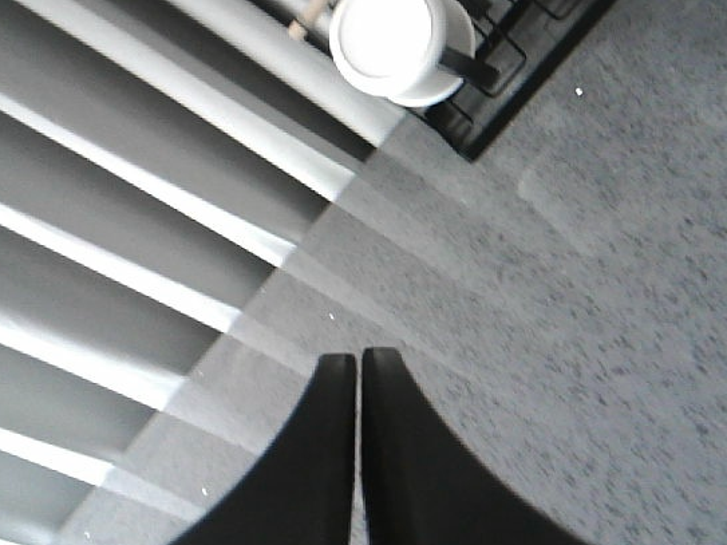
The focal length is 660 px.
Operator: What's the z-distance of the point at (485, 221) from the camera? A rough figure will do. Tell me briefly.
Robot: Maybe 47 cm.
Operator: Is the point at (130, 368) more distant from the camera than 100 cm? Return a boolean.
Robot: False
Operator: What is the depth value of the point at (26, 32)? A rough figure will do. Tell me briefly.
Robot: 67 cm.
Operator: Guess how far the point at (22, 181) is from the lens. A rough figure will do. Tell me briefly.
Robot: Roughly 72 cm from the viewpoint.
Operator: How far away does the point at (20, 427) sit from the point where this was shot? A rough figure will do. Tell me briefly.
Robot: Roughly 86 cm.
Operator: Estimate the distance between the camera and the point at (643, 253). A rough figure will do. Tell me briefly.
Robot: Roughly 33 cm.
